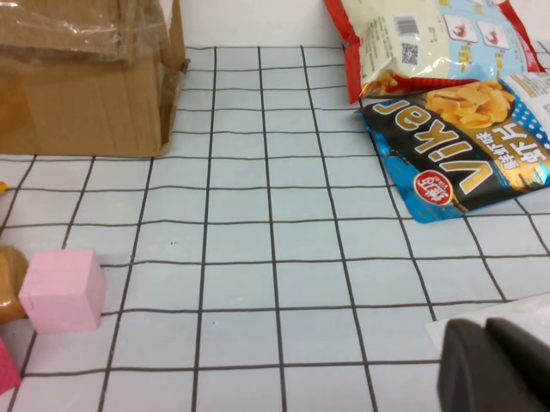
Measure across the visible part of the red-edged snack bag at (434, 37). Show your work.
Real span: about 19.4 cm
Edge pixels: (346, 50), (523, 25)
Span in the image = sqrt((523 - 346)^2 + (50 - 25)^2) = 179 px
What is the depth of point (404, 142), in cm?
44.0
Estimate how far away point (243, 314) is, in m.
0.33
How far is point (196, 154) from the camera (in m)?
0.45
